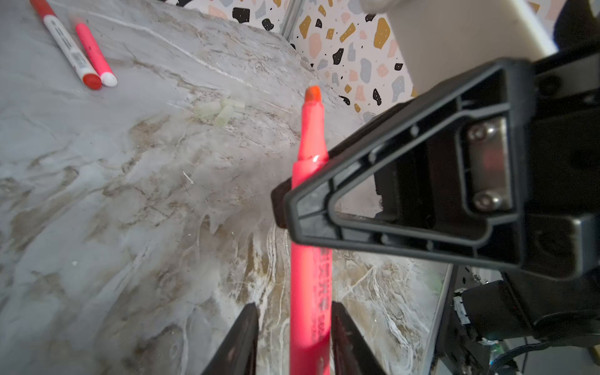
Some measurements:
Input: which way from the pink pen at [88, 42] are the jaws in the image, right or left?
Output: right
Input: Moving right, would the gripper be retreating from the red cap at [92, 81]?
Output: yes
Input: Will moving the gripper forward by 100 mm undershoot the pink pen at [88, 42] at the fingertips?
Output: yes
